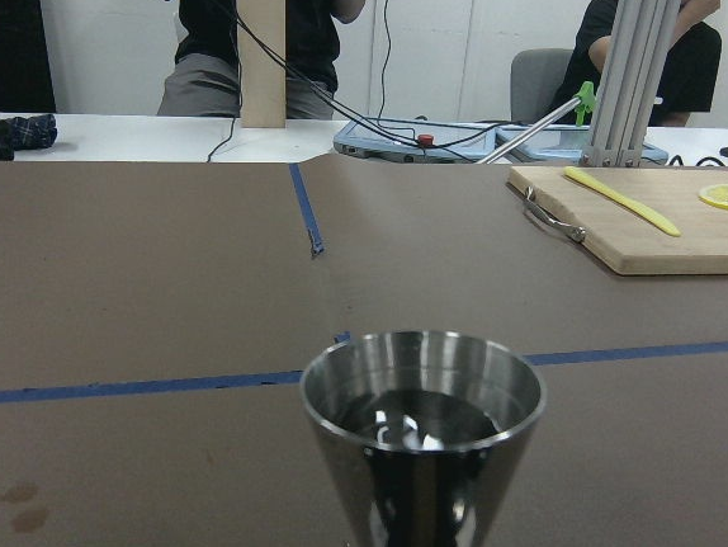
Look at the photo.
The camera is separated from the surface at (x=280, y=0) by 1.15 metres.
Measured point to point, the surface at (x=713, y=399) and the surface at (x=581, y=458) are 0.10 metres apart.
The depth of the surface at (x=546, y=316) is 0.40 metres.
